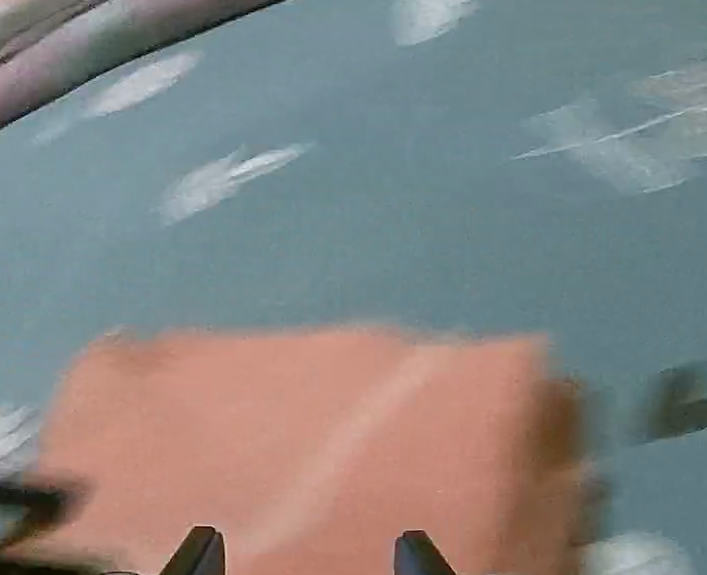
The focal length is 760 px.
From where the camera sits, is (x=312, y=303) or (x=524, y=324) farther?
(x=312, y=303)

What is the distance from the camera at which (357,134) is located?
21.12 inches

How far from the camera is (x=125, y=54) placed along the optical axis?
40.10 inches

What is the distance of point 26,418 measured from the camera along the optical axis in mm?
425

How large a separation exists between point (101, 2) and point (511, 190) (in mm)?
821

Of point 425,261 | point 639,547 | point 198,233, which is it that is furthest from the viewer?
point 198,233

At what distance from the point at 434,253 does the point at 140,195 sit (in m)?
0.31

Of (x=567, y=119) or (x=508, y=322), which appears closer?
(x=508, y=322)

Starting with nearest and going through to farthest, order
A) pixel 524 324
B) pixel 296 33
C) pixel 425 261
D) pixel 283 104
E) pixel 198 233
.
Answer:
pixel 524 324, pixel 425 261, pixel 198 233, pixel 283 104, pixel 296 33

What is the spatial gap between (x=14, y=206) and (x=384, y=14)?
42.2 centimetres

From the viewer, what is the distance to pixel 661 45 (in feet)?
1.58

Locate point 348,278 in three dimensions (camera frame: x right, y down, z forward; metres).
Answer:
(-0.002, -0.005, 0.405)

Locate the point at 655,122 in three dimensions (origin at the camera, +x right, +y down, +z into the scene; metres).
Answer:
(0.176, -0.099, 0.415)

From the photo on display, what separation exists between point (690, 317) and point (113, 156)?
577 millimetres

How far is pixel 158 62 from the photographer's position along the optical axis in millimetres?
929

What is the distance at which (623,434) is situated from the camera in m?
0.27

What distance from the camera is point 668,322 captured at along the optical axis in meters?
0.30

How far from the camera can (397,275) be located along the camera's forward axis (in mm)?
391

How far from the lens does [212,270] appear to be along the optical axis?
0.47 meters

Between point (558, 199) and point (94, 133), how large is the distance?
580 millimetres

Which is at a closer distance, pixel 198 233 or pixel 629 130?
pixel 629 130

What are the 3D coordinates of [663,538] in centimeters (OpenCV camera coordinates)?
(10.3, 8.0, 22.6)

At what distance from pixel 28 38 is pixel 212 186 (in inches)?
26.74
